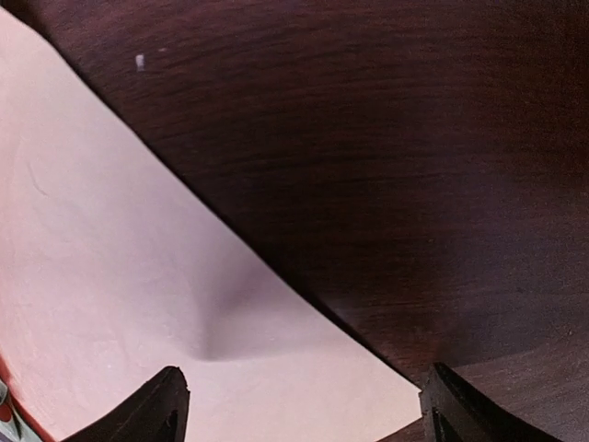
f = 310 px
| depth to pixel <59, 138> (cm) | 9 |
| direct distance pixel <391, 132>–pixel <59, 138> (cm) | 11 |
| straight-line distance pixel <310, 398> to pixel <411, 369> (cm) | 4 |
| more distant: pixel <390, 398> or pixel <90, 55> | pixel <390, 398> |
